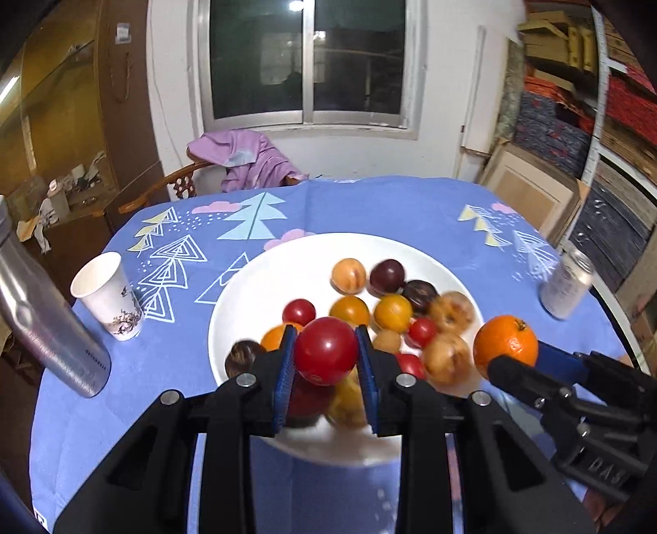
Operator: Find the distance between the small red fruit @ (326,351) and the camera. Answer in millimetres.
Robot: Around 101 millimetres
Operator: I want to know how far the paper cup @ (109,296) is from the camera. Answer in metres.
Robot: Around 0.183 metres
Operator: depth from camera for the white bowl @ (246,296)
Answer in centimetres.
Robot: Around 24.9 centimetres
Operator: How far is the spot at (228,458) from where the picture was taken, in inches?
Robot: Around 1.8 inches
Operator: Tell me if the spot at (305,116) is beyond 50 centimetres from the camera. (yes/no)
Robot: Yes
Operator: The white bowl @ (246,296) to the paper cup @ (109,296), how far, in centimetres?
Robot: Around 15.0 centimetres
